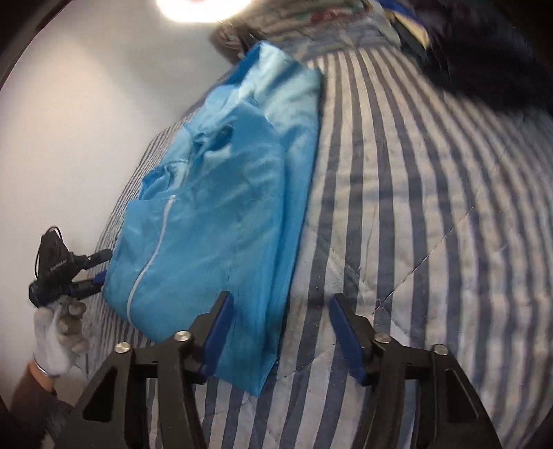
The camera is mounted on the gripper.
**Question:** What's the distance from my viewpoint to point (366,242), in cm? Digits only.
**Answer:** 12.9

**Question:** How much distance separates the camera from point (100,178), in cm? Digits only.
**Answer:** 43.2

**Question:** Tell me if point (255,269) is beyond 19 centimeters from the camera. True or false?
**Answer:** false

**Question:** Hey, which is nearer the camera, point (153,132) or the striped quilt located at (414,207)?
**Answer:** striped quilt located at (414,207)

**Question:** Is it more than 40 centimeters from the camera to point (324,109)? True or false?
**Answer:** false

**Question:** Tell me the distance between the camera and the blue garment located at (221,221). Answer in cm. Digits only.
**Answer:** 17.7

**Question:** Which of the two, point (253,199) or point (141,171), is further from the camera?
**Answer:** point (141,171)

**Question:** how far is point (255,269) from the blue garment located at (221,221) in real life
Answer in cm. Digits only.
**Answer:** 6.2

